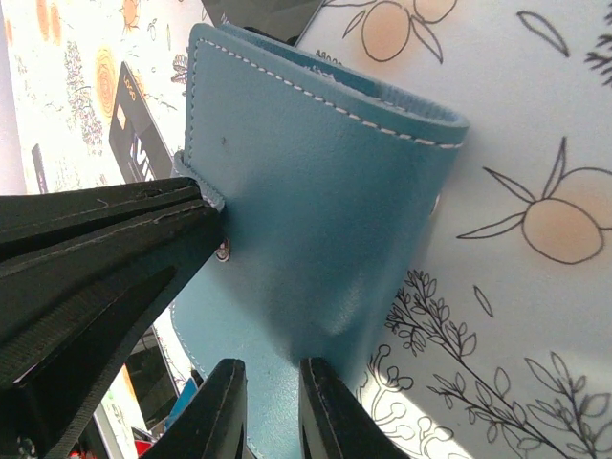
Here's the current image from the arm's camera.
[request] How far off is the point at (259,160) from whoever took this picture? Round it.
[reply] 9 centimetres
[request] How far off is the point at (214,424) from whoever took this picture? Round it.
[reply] 6 centimetres
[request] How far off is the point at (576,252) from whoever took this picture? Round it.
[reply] 6 centimetres
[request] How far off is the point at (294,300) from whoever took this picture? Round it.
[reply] 9 centimetres
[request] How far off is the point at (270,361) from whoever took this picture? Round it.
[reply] 10 centimetres
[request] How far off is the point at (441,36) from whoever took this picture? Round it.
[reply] 7 centimetres
